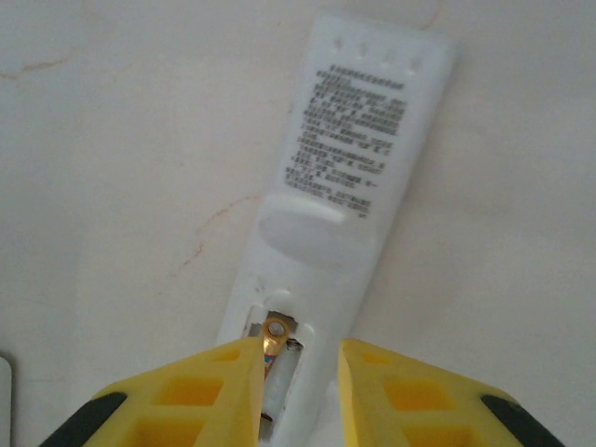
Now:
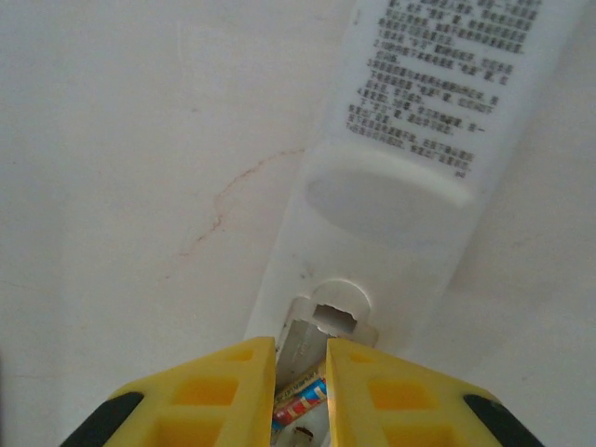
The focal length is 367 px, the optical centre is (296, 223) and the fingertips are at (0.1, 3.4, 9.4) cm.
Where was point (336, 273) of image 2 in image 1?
[281, 286]
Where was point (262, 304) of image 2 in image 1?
[229, 312]
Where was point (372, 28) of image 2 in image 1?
[300, 116]
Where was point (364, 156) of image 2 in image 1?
[297, 203]
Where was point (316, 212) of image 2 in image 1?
[266, 242]
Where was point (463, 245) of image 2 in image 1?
[370, 266]
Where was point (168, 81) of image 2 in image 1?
[162, 143]
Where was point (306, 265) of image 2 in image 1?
[260, 281]
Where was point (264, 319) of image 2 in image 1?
[231, 324]
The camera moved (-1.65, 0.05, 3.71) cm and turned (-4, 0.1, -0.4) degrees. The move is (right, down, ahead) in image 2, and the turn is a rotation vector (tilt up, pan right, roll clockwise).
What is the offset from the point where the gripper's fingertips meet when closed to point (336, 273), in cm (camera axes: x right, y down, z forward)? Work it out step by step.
Same point in image 1: (281, 286)
Lens distortion: small
Without the rotation = (281, 286) rotated by (4, -0.1, 0.4) degrees = (280, 260)
Disparity in x = 280 - 336 = -56 px
Pixels from centre = 280 - 296 = -16 px
Depth = (focal length * move right - pixels from centre * move ahead) / disparity = (367 * (-1.65) - (-16) * 3.71) / (-56) = (-605.55 - (-59.36)) / (-56) = -546.19 / (-56) = 9.8 cm
Right of the camera = (x - centre x) * depth / focal length = (336 - 296) * 9.8 / 367 = 1.1 cm
Down from the camera = (y - centre y) * depth / focal length = (273 - 223) * 9.8 / 367 = 1.3 cm
Offset = (right, down, depth) - fingertips = (1.1, 1.3, 9.8) - (0.1, 3.4, 9.4) = (1.0, -2.1, 0.4) cm
Is that point where the fingertips would close? maybe
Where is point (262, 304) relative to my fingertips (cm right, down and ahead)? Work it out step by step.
Same point in image 1: (229, 312)
Lens distortion: small
Without the rotation = (229, 312) rotated by (4, -0.1, 0.4) degrees = (229, 285)
Disparity in x = 229 - 262 = -33 px
Pixels from centre = 229 - 296 = -67 px
Depth = (focal length * move right - pixels from centre * move ahead) / disparity = (367 * (-1.65) - (-67) * 3.71) / (-33) = (-605.55 - (-248.57)) / (-33) = -356.98 / (-33) = 10.8 cm
Right of the camera = (x - centre x) * depth / focal length = (262 - 296) * 10.8 / 367 = -1.0 cm
Down from the camera = (y - centre y) * depth / focal length = (304 - 223) * 10.8 / 367 = 2.4 cm
Offset = (right, down, depth) - fingertips = (-1.0, 2.4, 10.8) - (0.1, 3.4, 9.4) = (-1.1, -1.0, 1.4) cm
Is that point where the fingertips would close? no
